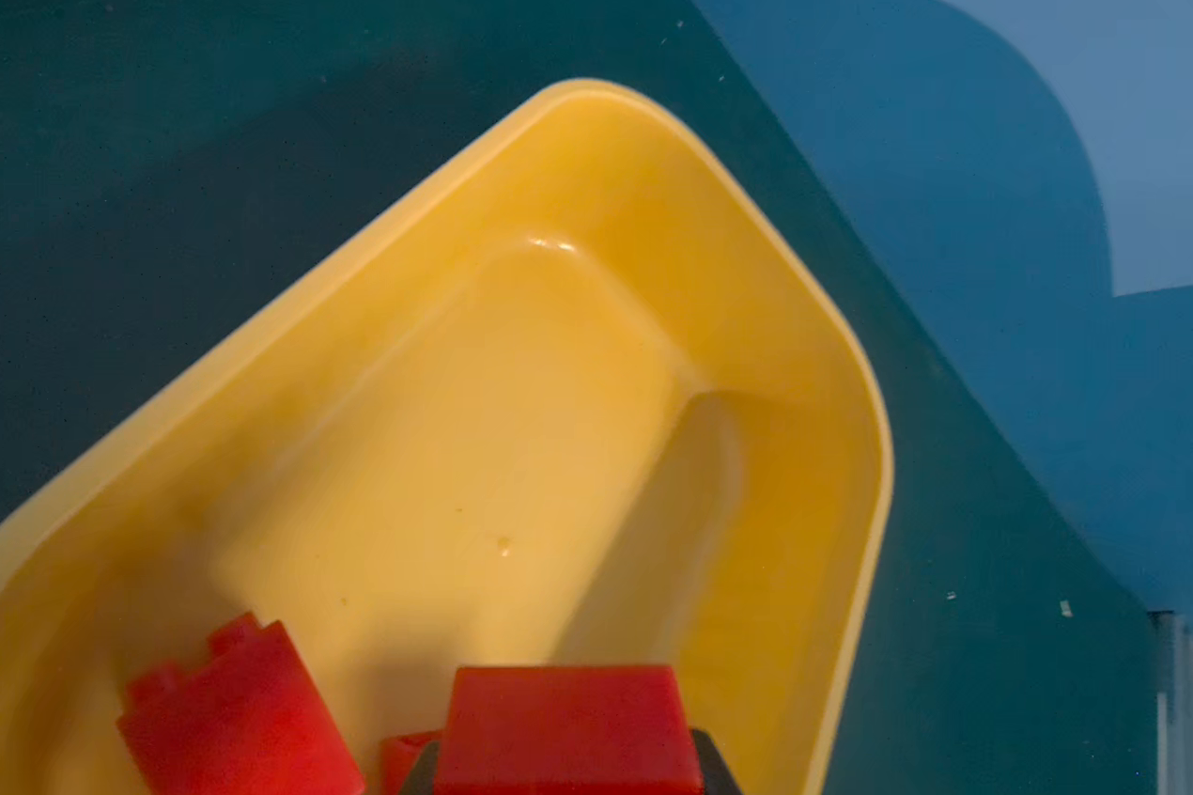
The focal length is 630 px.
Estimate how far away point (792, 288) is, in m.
0.222
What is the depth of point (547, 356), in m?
0.223
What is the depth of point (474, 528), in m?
0.191
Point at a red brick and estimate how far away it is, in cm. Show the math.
Pixel: (566, 739)
Endpoints: (432, 786), (703, 786)
Size in pixels = 703 − 432 = 271 px
Actual size ≈ 3.3 cm
Distance from the camera = focal length × actual size ÷ size in pixels = 630 × 3.3 ÷ 271 = 7.7 cm
